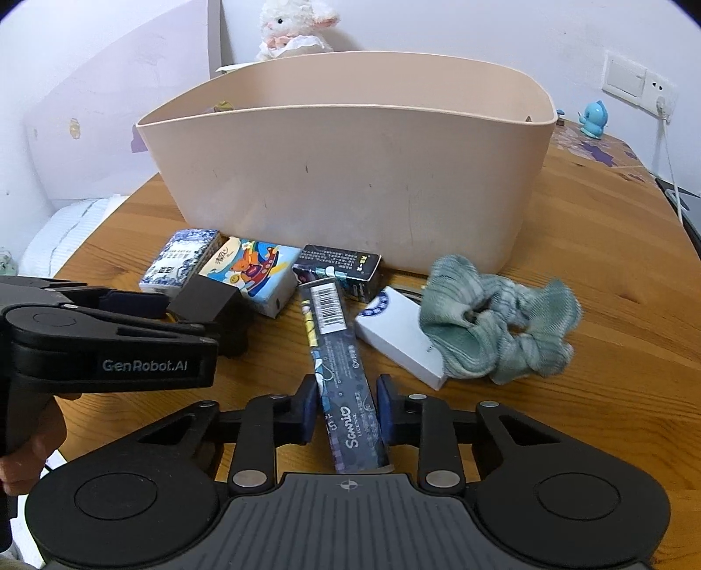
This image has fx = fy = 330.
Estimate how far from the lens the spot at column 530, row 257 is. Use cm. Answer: 22.2 centimetres
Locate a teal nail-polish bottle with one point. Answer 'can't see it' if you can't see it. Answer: can't see it
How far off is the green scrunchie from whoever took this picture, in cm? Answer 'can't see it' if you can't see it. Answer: 15.0 centimetres
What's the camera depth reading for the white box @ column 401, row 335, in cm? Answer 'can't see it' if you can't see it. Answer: 17.3 centimetres
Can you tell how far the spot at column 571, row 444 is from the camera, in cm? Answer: 6.1 centimetres
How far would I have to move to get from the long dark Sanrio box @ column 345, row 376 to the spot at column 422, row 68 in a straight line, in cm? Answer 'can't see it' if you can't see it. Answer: 29.3 centimetres
